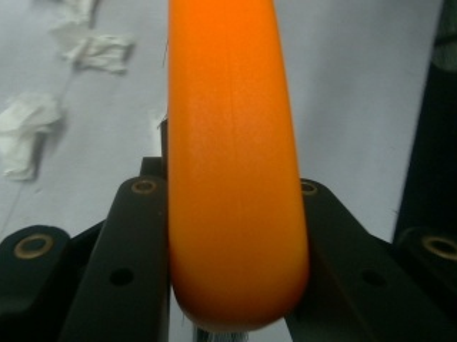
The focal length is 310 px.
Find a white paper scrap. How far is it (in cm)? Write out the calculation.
Location: (33, 111)
Edges: (4, 167), (38, 94)
Size in pixels = √((38 − 4)² + (167 − 94)²) = 81 px
Real size ≈ 4.1 cm
Distance from the camera = focal length × real size / size in pixels = 310 × 4.1 / 81 = 15.7 cm
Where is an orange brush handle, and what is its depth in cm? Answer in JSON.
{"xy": [237, 224], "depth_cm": 6.3}
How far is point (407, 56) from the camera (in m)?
0.196
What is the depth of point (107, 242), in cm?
6.4
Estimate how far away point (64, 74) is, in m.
0.170
